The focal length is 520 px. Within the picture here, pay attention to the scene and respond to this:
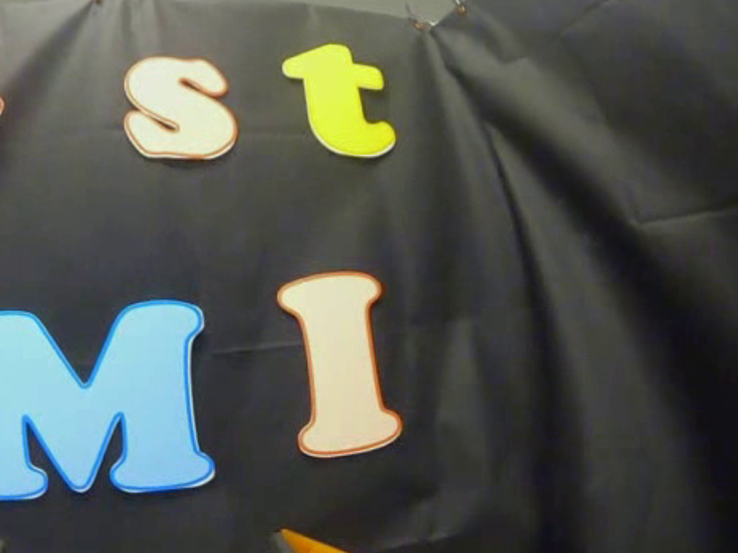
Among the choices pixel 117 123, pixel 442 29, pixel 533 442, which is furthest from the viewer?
pixel 442 29

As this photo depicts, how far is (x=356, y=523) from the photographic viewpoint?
2.344ft

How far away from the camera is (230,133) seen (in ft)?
2.516

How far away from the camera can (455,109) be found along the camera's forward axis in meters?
0.972

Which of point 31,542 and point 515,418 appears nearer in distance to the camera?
point 31,542

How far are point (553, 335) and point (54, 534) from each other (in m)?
0.843

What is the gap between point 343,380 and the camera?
2.477 feet

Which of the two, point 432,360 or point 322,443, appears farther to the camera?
point 432,360

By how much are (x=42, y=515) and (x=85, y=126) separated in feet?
2.146

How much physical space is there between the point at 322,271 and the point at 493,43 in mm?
644

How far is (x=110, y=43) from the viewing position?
2.332 feet

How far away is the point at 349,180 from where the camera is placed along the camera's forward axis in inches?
33.52

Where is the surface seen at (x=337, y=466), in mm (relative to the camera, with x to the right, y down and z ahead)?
(-30, 315, 722)

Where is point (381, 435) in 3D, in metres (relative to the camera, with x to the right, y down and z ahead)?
(0.034, 0.271, 0.765)

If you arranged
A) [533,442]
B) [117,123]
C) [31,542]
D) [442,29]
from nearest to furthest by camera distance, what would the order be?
[31,542] → [117,123] → [533,442] → [442,29]

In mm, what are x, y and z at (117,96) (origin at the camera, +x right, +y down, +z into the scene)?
(-360, -335, 689)

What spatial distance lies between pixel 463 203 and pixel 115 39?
681 millimetres

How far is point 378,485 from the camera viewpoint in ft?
2.440

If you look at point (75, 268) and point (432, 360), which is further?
point (432, 360)

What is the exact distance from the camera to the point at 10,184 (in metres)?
0.574

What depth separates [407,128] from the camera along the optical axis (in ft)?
3.063

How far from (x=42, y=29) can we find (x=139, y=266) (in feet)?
1.719

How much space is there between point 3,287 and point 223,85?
1.704 feet
